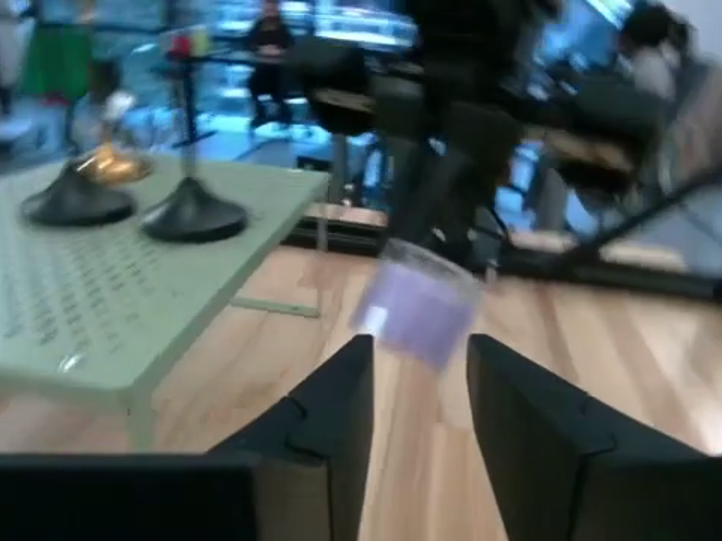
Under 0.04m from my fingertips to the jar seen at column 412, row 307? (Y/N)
N
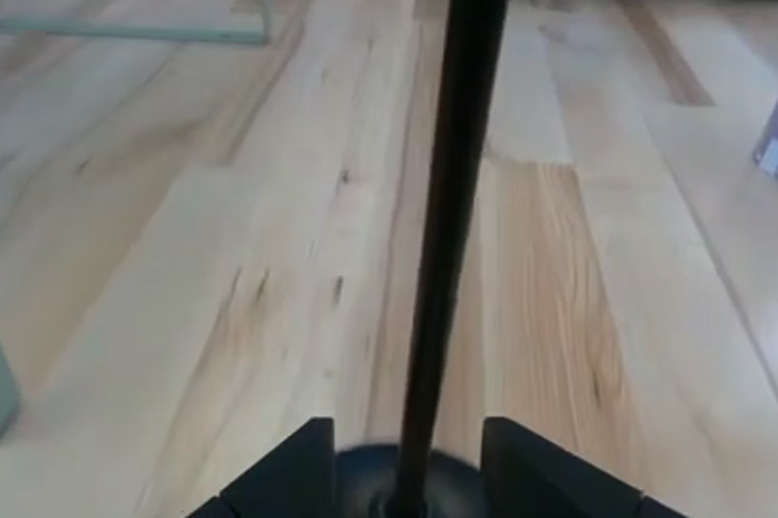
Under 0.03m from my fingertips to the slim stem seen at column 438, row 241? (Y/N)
N
